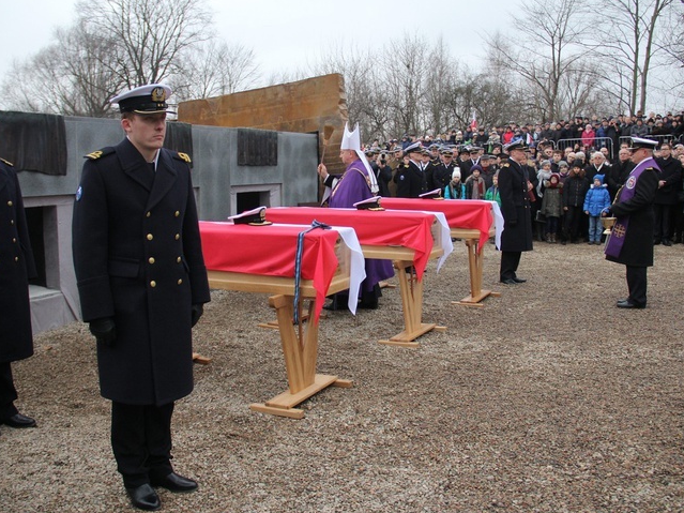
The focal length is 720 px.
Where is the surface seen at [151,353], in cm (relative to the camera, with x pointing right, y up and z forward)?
(-92, -47, 349)

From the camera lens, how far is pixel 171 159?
3.70m

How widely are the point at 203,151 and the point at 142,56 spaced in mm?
34694

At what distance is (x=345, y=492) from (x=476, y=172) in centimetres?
1188

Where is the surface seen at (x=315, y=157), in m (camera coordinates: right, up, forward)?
(-0.46, 1.70, 12.46)

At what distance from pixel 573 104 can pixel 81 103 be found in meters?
26.8

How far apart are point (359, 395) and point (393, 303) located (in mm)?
3612

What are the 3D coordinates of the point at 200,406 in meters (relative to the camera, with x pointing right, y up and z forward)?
(-1.02, -1.08, 5.20)

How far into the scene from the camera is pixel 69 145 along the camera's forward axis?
7746 mm

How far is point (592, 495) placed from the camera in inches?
146

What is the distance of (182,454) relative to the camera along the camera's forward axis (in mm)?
4294

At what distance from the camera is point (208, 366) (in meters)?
6.23

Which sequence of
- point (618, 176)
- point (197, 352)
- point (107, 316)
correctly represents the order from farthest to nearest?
point (618, 176)
point (197, 352)
point (107, 316)

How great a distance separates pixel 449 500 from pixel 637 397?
2.25 meters

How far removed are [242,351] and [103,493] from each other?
296 cm

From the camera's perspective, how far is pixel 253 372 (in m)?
6.05

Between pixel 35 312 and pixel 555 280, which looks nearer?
pixel 35 312

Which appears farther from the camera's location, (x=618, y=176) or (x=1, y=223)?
(x=618, y=176)

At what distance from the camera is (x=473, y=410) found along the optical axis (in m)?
5.00

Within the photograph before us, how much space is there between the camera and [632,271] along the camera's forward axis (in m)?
8.38

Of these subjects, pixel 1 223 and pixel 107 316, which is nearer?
pixel 107 316

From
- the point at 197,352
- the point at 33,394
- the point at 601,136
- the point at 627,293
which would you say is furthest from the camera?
the point at 601,136

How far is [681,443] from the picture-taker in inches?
172
